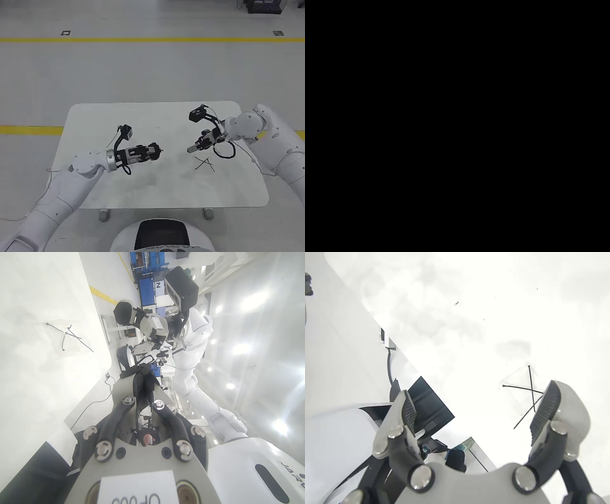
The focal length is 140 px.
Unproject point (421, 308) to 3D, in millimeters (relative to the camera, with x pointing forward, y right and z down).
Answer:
(369, -89, -177)

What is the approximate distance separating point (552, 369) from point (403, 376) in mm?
845

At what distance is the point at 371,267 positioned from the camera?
1.374 feet

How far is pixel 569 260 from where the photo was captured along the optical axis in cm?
20.7

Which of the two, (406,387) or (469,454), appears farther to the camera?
(469,454)

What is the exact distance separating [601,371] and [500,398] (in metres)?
0.191

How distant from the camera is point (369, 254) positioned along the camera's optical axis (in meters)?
0.412

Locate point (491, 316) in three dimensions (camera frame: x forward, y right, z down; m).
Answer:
(0.286, 0.075, -0.129)

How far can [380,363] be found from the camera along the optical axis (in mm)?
1527

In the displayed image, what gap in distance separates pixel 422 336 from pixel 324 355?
2.228 m

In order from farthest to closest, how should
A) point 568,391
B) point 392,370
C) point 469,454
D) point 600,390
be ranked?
point 392,370 → point 469,454 → point 600,390 → point 568,391

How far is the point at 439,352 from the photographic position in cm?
36.8

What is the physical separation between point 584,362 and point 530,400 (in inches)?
4.68

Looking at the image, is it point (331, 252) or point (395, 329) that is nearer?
point (395, 329)

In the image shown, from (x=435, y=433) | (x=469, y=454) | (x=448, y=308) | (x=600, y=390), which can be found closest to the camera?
(x=600, y=390)

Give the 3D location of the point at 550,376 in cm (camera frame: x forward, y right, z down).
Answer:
(25.1, 18.6, -0.3)

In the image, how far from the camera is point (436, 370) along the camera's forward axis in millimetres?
385

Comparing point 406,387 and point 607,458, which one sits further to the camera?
point 406,387

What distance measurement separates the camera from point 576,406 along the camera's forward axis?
0.220 ft

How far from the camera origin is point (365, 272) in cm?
43.3

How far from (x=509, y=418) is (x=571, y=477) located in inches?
10.33

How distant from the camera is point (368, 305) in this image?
0.452 m
